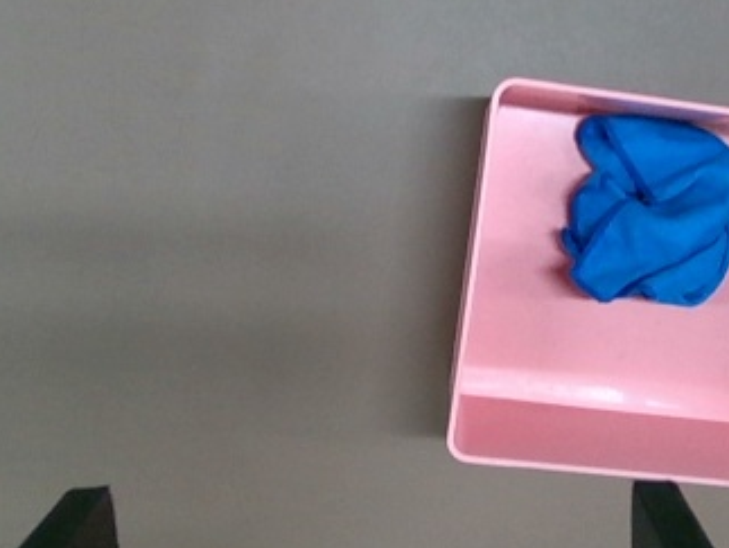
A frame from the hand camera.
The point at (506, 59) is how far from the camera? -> Relative to the camera, the point at (506, 59) sits at a depth of 608 millimetres.
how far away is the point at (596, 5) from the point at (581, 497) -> The point at (581, 497) and the point at (596, 5) are 369 millimetres apart.
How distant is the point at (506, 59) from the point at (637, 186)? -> The segment joining the point at (637, 186) and the point at (506, 59) has a length of 129 millimetres.
